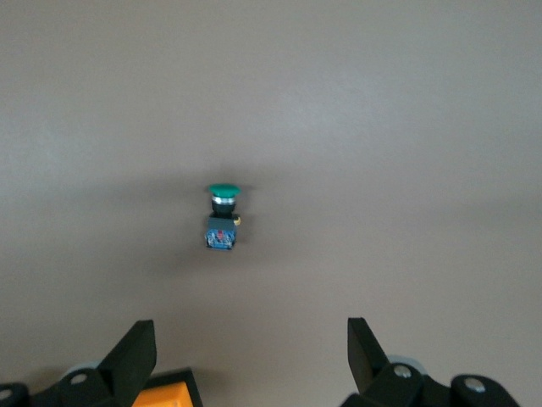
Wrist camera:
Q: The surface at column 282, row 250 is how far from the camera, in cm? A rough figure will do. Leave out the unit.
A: 44
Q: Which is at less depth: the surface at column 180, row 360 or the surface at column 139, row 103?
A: surface at column 139, row 103
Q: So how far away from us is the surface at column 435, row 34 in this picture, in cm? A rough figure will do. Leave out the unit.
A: 39
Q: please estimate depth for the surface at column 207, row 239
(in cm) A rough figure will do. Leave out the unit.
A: 42
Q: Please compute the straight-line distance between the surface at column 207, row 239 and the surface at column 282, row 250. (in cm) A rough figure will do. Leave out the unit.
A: 10
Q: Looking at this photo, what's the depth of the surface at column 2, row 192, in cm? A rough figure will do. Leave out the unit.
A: 42
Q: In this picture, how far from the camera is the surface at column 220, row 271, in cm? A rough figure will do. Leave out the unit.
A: 44
